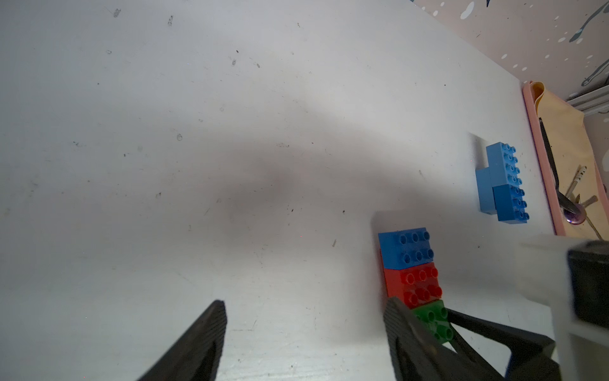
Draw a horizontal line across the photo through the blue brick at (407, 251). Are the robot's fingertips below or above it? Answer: below
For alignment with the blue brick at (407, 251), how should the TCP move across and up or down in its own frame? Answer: 101 mm to the right, then 59 mm down
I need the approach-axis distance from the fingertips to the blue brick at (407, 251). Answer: 96 mm
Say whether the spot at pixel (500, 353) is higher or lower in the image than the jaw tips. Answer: lower
